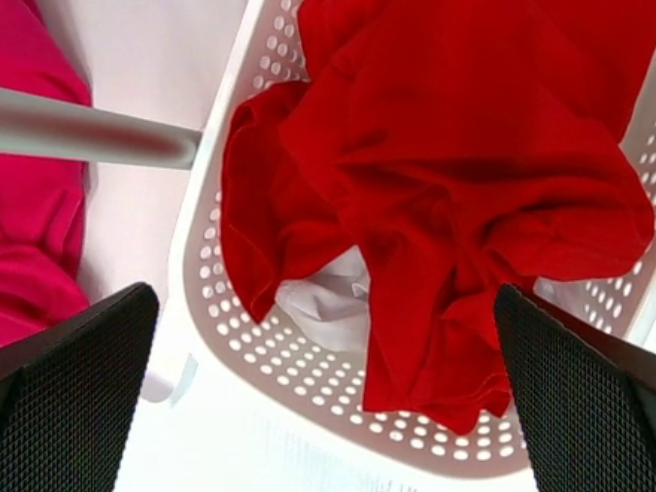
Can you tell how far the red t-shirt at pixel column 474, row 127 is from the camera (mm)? It's 241 mm away.
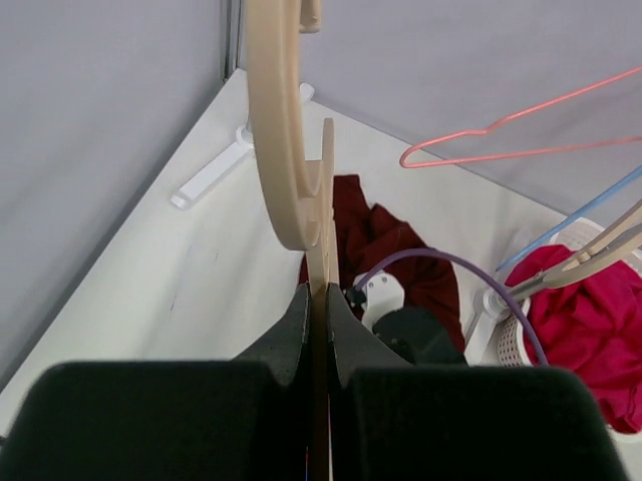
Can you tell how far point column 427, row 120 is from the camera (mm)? It's 768 mm away.
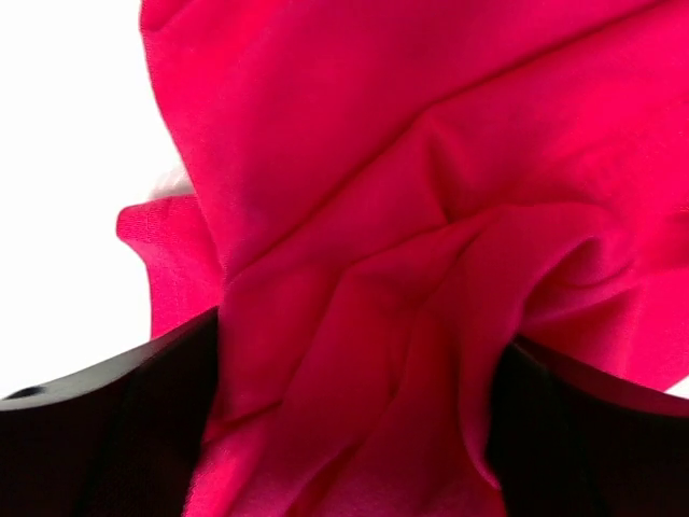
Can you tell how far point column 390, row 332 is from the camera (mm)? It's 116 mm away.
